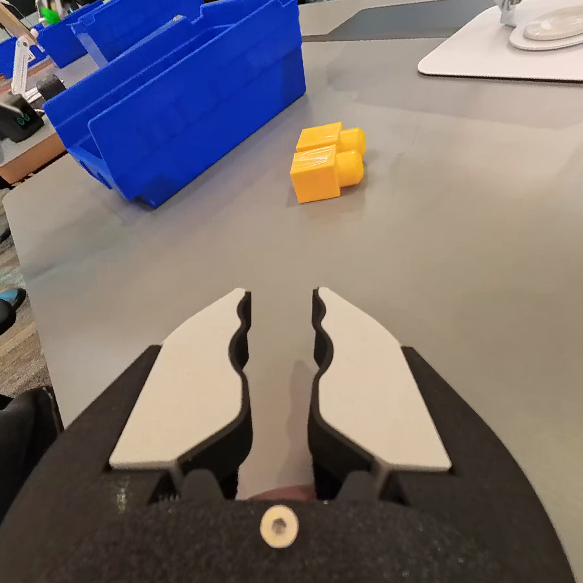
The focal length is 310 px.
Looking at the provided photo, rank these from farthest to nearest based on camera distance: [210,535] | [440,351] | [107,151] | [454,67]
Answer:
[454,67]
[107,151]
[440,351]
[210,535]

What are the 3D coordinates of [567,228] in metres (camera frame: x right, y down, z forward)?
(0.169, -0.037, 0.196)

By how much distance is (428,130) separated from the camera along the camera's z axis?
30.4 cm

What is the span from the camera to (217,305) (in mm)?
111

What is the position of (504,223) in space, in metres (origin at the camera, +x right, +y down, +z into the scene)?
(0.141, -0.044, 0.212)

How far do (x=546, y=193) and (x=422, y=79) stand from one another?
228 mm

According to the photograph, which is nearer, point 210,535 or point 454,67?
point 210,535

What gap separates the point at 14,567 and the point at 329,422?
5.9cm

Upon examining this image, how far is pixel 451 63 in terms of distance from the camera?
0.362 metres

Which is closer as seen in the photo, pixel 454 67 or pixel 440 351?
pixel 440 351

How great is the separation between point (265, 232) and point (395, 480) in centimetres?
24.3

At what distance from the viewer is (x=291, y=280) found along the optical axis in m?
0.235

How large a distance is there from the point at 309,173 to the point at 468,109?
17.0 cm

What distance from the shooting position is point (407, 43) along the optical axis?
0.443m

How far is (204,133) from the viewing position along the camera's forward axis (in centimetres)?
36.8

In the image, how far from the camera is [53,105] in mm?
420

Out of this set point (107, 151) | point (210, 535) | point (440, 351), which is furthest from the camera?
point (107, 151)

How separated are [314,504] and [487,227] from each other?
0.222 meters

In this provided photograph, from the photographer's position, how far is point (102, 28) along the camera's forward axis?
722 mm

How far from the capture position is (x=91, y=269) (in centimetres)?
32.7

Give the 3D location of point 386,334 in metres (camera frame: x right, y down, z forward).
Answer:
(0.031, 0.014, 0.099)

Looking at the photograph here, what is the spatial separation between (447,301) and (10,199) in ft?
2.357
